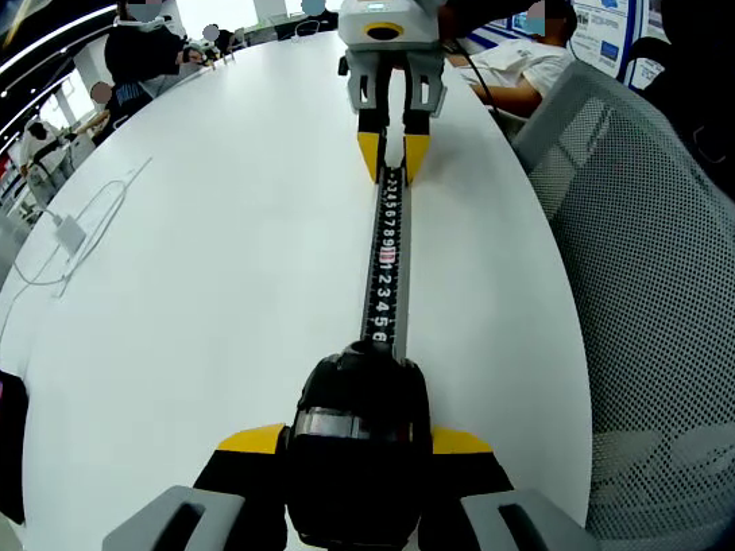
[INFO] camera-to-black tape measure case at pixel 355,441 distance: 7.2 centimeters
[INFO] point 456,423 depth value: 14.4 centimeters
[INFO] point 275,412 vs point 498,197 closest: Point 275,412
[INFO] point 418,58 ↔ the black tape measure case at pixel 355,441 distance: 26.9 centimeters
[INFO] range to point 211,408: 15.2 centimeters
